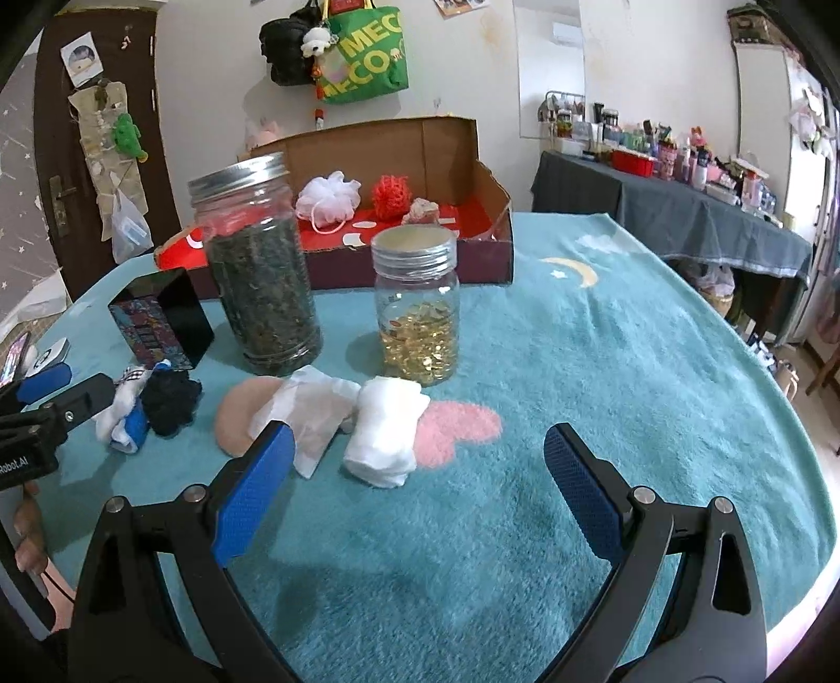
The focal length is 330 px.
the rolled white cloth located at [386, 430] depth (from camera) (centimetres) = 12.8
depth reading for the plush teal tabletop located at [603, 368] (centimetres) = 17.3
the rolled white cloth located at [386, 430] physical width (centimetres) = 2.6
